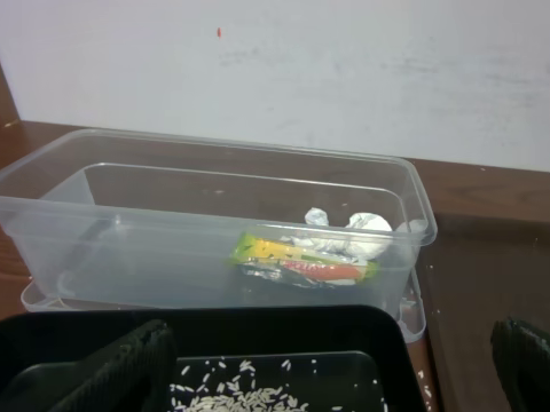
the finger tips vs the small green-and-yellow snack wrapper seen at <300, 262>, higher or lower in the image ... lower
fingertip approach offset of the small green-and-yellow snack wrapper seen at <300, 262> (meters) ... 0.148
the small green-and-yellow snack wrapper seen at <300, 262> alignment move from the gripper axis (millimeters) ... left: 21; down: 79
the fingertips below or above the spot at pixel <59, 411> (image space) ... above
